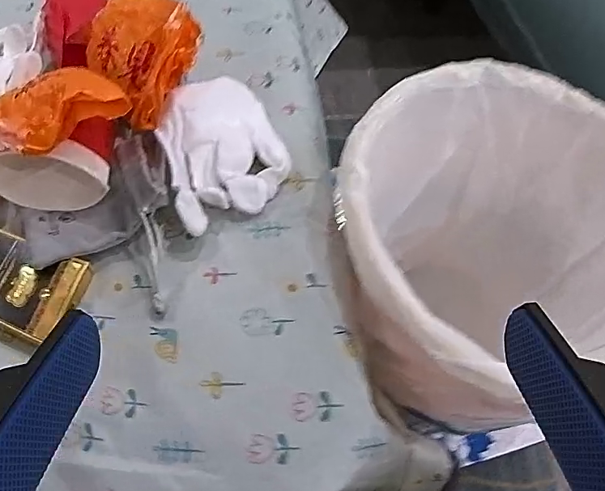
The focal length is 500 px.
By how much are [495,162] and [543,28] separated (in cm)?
35.4

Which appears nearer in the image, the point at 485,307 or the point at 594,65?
the point at 485,307

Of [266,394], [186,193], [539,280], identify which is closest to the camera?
[266,394]

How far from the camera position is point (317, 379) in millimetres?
249

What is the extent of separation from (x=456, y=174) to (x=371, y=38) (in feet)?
2.530

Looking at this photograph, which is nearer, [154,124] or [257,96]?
[154,124]

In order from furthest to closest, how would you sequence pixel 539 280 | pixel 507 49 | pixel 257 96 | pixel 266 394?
pixel 507 49
pixel 539 280
pixel 257 96
pixel 266 394

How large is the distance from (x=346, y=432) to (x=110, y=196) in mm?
190

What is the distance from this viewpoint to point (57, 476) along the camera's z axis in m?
0.213

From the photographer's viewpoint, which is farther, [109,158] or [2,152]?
[109,158]

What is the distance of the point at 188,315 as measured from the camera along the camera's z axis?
0.866ft

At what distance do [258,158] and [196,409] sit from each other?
157mm

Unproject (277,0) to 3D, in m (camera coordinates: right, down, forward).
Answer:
(-0.023, -0.219, 0.413)

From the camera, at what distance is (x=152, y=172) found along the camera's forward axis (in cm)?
28.6

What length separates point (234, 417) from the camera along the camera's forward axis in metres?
0.238

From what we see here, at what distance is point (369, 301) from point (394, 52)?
3.032 feet

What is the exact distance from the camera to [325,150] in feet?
1.091

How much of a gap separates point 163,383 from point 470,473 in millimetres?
540

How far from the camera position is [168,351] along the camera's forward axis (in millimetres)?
253

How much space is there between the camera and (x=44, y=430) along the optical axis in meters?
0.088

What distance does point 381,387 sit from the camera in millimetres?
319

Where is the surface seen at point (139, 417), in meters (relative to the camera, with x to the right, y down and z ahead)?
(-0.081, 0.089, 0.234)

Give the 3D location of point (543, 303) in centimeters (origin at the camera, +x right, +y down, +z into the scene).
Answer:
(22.7, 6.1, 43.9)
